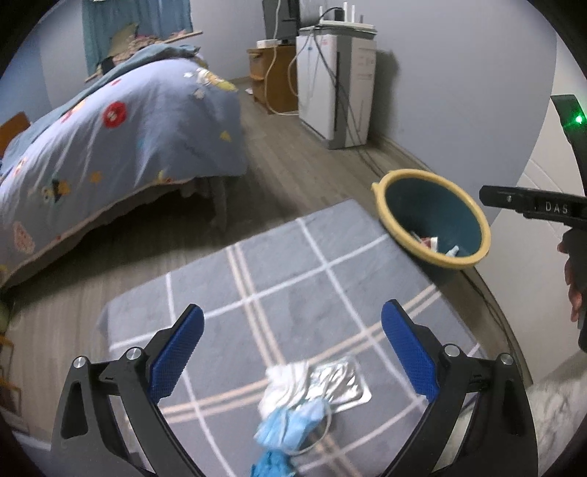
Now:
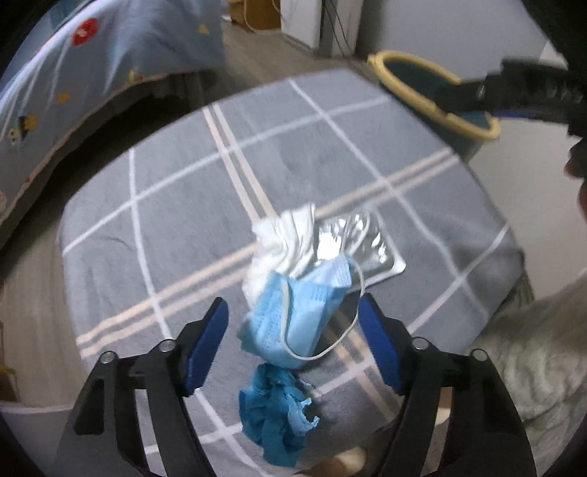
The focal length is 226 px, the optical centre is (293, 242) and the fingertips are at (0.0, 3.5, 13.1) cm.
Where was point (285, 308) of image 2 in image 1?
[283, 426]
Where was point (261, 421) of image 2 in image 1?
out of view
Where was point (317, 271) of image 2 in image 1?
[305, 406]
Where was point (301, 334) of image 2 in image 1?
[291, 441]
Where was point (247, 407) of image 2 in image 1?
[256, 474]
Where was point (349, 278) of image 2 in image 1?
[322, 414]
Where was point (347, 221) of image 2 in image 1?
[331, 369]
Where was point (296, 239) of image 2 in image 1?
[295, 383]
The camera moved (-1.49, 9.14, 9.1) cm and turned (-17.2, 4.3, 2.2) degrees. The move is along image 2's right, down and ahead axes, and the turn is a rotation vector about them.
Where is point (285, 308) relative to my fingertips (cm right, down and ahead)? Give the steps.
Match in image 1: (283, 426)
Lens distortion: too large to triangulate
Estimated depth ≈ 13.0 cm
Right of the camera = (x - centre x) * depth / focal length = (285 - 293) * 13.0 / 226 = -0.5 cm
Down from the camera = (y - centre y) * depth / focal length = (308 - 242) * 13.0 / 226 = 3.8 cm
Offset = (right, down, depth) - fingertips = (-0.5, 3.8, 13.0) - (0.0, 3.5, 13.1) = (-0.5, 0.3, -0.1) cm
Would the fingertips close on that exact spot? yes
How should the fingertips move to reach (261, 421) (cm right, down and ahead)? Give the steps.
Match in image 1: out of view, so can't triangulate
Estimated depth ≈ 11.3 cm
Right of the camera ≈ -2.2 cm
Down from the camera ≈ 11.7 cm
Offset = (right, down, depth) - fingertips = (-2.2, 11.7, 11.3) - (0.0, 3.5, 13.1) = (-2.2, 8.2, -1.8) cm
Would the fingertips close on that exact spot? no
